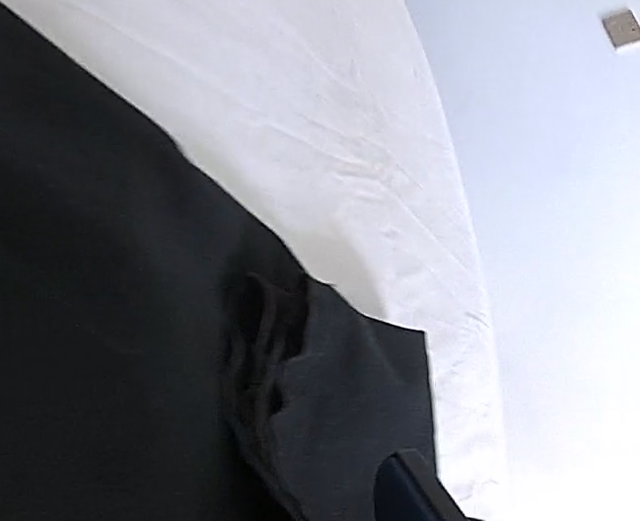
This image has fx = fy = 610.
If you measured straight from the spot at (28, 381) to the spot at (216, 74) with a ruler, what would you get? 16 cm
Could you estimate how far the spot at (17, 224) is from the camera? 14 cm
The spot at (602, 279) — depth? 128 cm
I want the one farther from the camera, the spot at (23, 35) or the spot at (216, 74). the spot at (216, 74)
